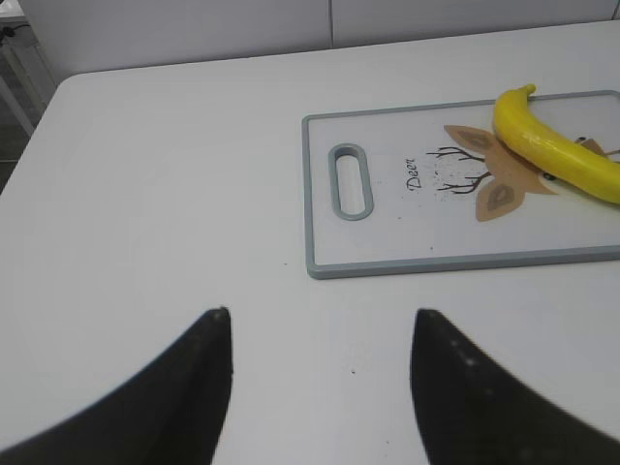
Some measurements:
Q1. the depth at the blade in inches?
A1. I can't find the blade in this picture.

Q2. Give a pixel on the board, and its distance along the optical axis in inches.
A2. (387, 266), 16.2 inches

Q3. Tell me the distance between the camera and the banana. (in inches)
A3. approximately 17.6 inches

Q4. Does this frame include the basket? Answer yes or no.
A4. no

